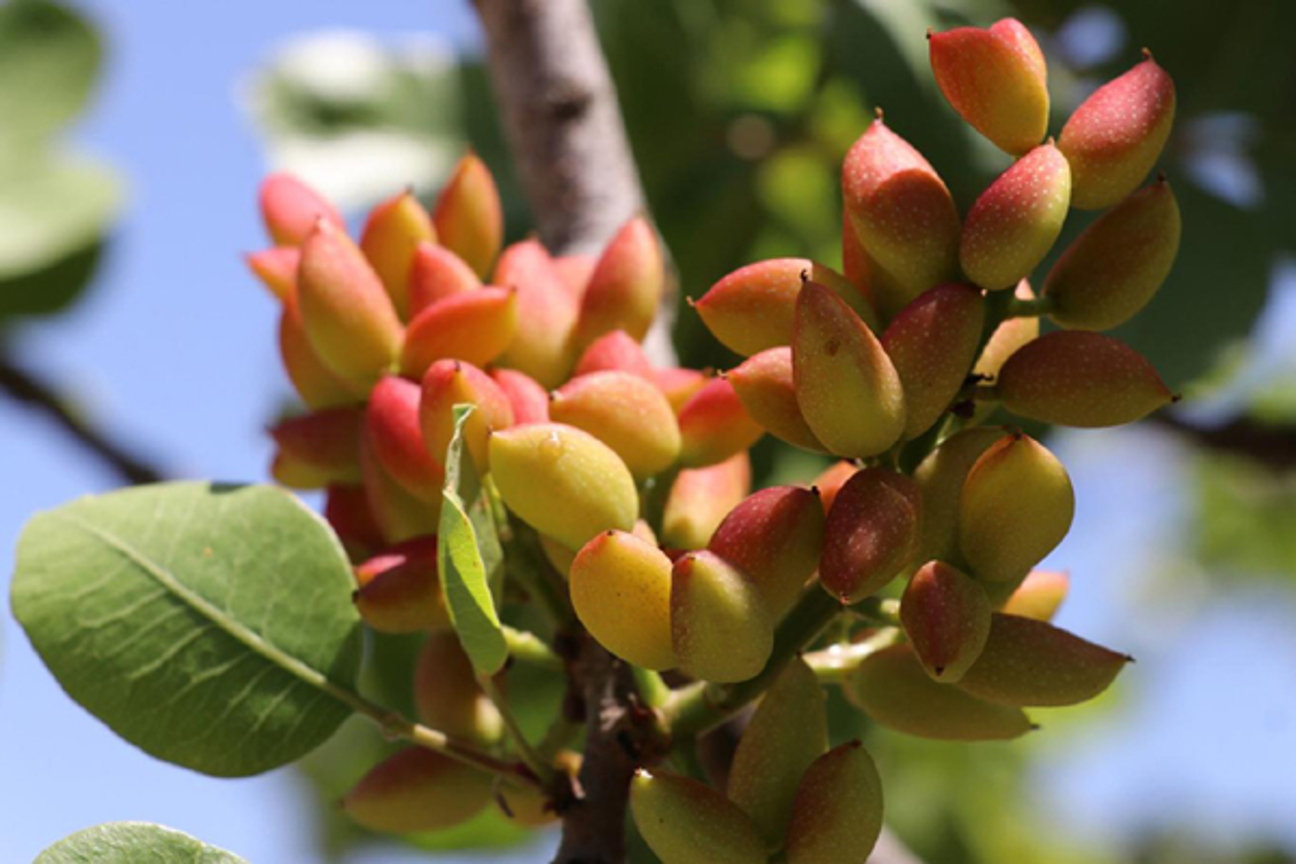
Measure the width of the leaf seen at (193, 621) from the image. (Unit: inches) Best guess: 1.5 in.
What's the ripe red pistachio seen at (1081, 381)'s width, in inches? 0.4 in wide.
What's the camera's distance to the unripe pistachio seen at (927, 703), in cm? Estimated at 29.6 cm.
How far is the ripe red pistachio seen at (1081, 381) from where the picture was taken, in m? Estimated at 0.272 m.
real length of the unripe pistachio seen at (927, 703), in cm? 2.4 cm.
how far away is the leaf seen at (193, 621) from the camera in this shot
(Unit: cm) I'd estimate 31.6 cm.
